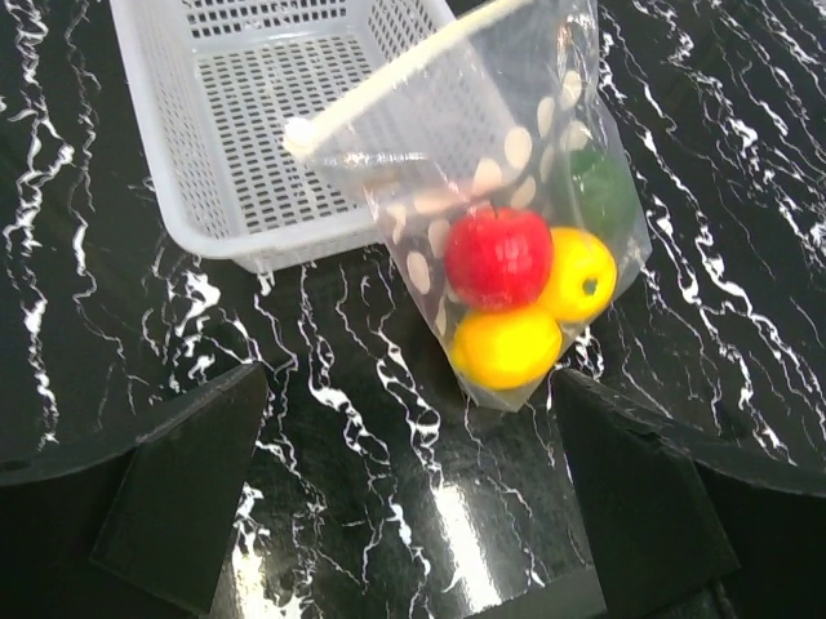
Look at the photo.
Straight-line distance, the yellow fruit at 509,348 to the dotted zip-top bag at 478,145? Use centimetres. 14cm
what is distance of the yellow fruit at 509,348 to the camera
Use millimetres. 349mm
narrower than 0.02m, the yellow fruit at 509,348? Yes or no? No
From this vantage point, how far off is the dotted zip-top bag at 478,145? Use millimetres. 344mm
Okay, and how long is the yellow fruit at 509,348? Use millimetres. 86mm
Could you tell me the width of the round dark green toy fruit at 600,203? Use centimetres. 6cm
